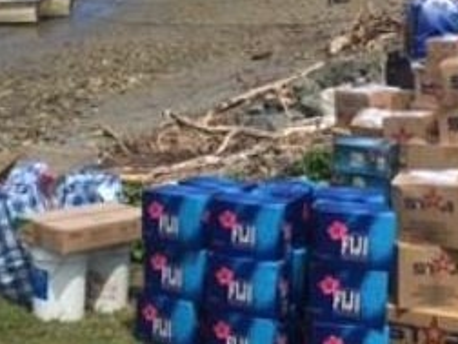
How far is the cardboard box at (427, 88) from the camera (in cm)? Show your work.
Edges: (423, 61), (425, 109)
Real span: about 35.4 cm
Span in the image = sqrt((425 - 423)^2 + (109 - 61)^2) = 48 px
Focal length: about 1260 px
Depth = focal length * real span / span in the image = 1260 * 35.4 / 48 = 929.2 cm
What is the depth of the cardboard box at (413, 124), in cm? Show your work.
Edges: (383, 127), (436, 125)
Real span: about 36.5 cm
Span in the image = sqrt((436 - 383)^2 + (127 - 125)^2) = 53 px
Depth = focal length * real span / span in the image = 1260 * 36.5 / 53 = 867.7 cm
